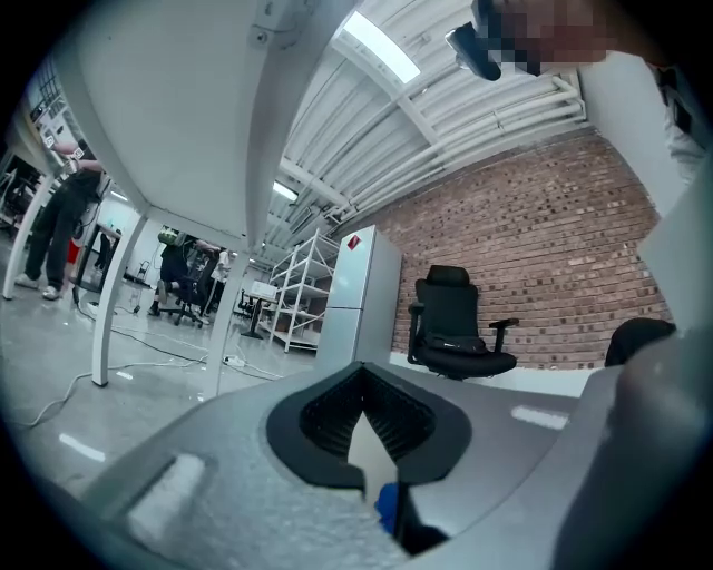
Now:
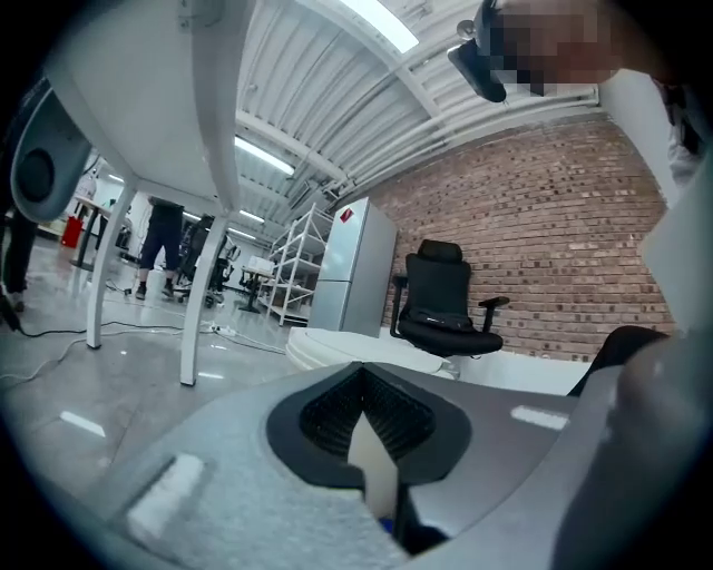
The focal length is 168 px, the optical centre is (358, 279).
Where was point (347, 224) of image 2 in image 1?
[354, 251]
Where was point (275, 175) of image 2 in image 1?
[277, 200]
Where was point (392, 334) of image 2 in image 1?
[410, 361]
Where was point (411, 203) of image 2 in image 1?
[414, 228]
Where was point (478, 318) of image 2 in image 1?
[489, 339]
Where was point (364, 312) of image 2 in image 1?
[375, 338]
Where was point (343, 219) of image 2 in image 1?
[351, 247]
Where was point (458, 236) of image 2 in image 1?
[462, 259]
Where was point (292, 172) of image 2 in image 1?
[295, 197]
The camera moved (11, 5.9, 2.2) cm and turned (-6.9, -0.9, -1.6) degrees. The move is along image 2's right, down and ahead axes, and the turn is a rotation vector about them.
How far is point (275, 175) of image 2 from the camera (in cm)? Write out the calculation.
Same point in image 1: (277, 200)
Lens distortion: too large to triangulate
Estimated depth ≈ 313.9 cm
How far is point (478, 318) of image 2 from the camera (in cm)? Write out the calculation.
Same point in image 1: (489, 339)
Lens distortion: too large to triangulate
Estimated depth ≈ 106.0 cm
